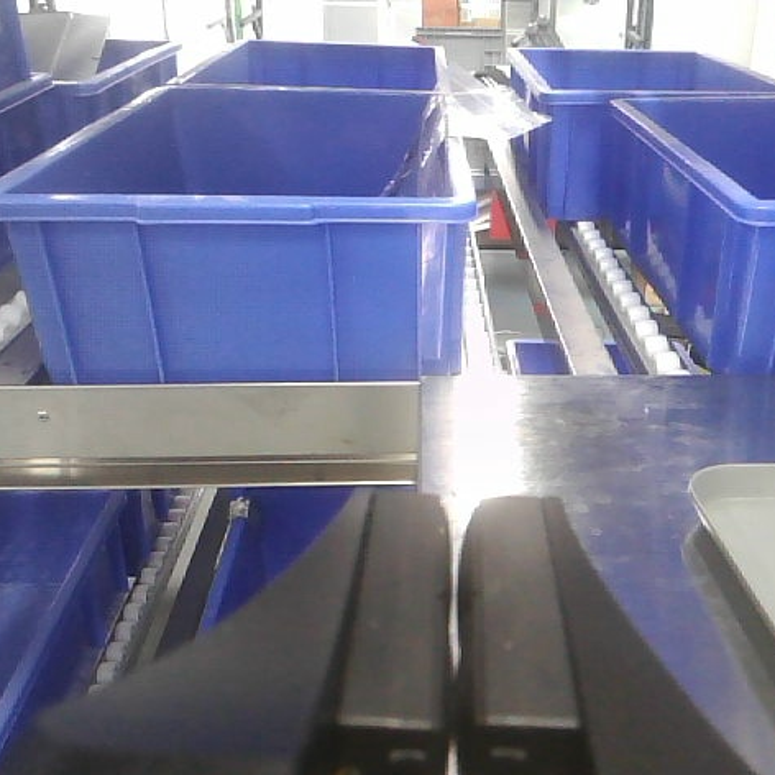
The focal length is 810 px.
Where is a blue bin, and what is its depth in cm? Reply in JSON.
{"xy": [219, 233], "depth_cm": 57.6}
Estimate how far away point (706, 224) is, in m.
0.675
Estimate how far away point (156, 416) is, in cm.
63.3
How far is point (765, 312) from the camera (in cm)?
62.2
